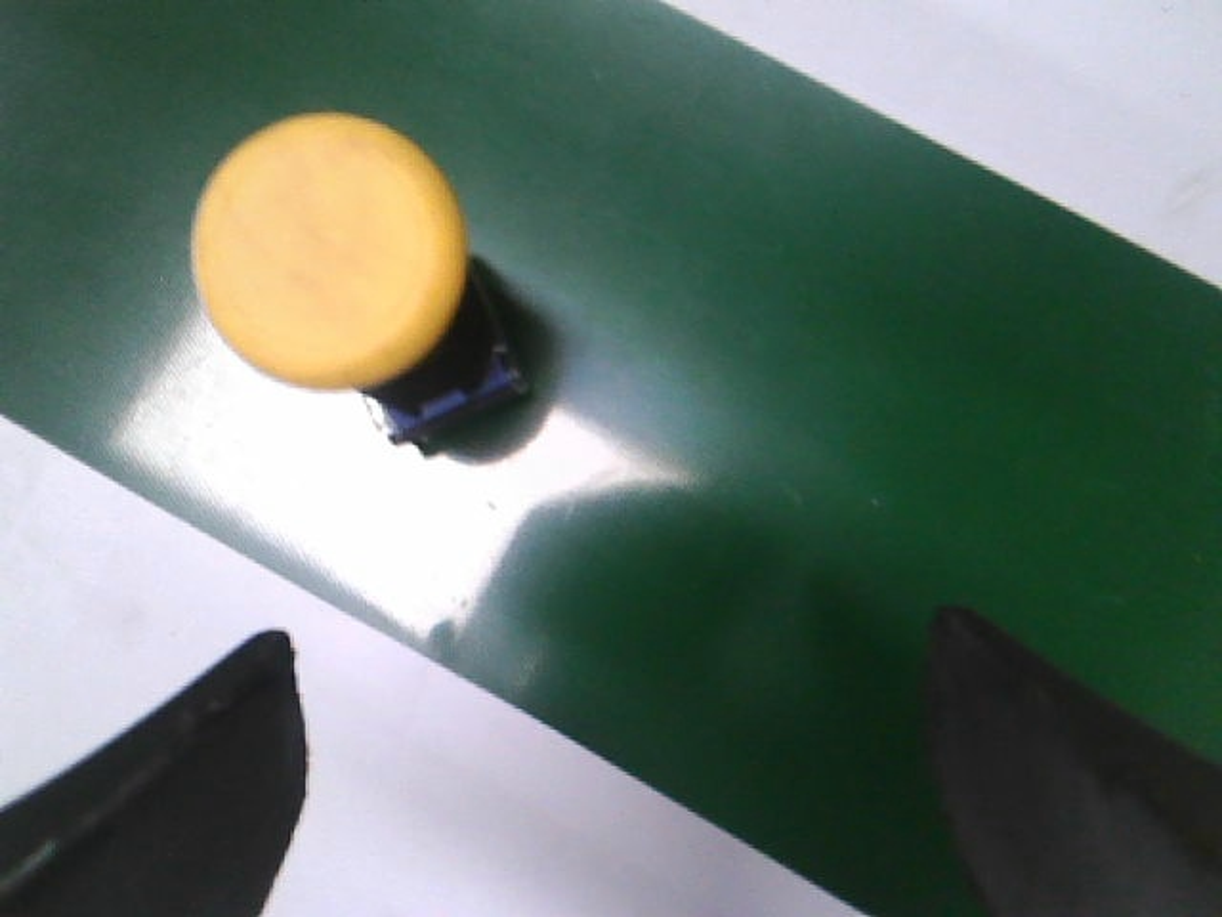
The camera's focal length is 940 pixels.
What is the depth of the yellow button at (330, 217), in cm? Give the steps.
Real span ≈ 3.5 cm
Edges: (330, 113), (330, 386)
Span in the image = 386 - 113 = 273 px
Distance from the camera = focal length · real span / span in the image = 940 · 3.5 / 273 = 12.1 cm
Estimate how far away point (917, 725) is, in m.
0.193
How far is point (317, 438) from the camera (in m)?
0.199
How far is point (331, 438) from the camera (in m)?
0.199
